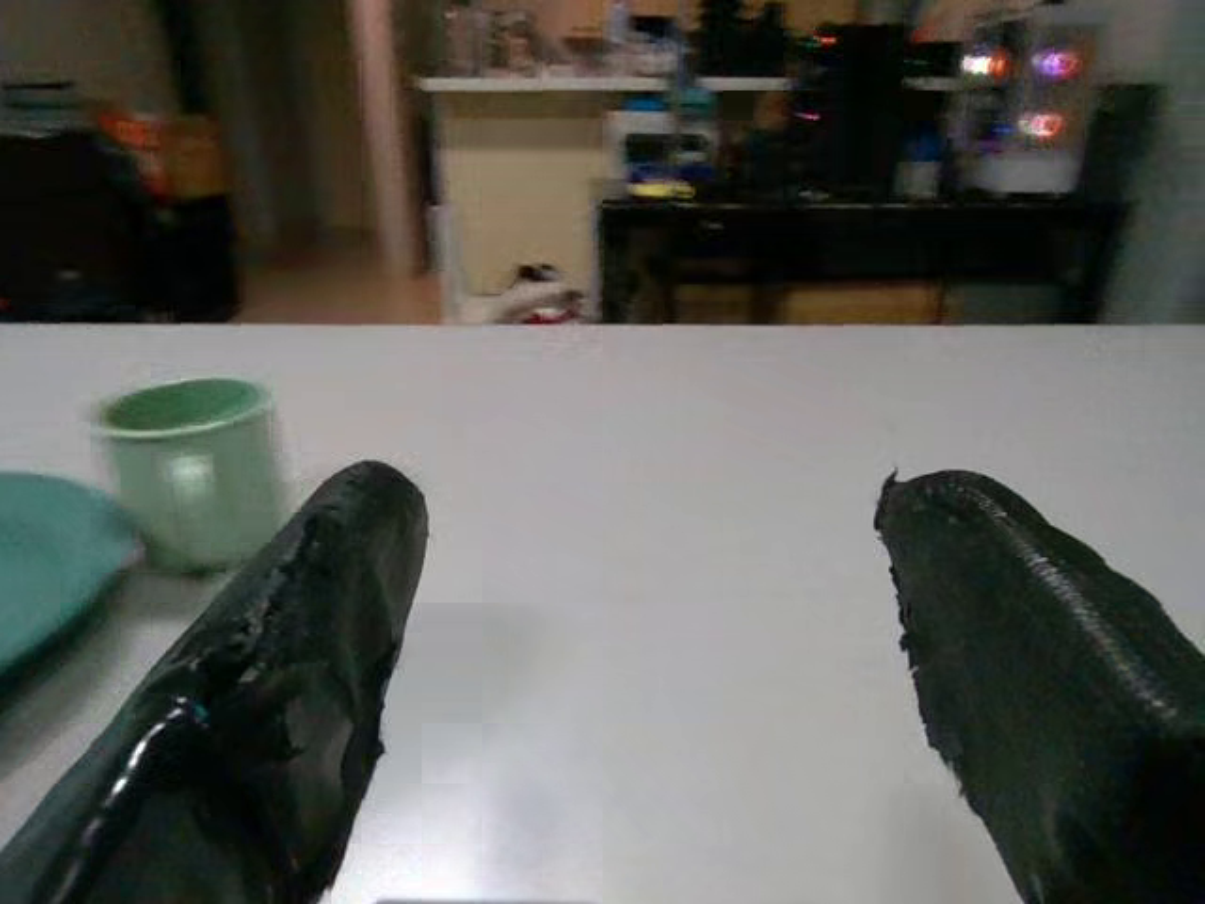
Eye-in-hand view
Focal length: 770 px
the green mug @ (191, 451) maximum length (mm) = 106
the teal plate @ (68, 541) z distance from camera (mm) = 381
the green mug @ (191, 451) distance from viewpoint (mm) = 372
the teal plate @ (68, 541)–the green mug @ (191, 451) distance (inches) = 3.1
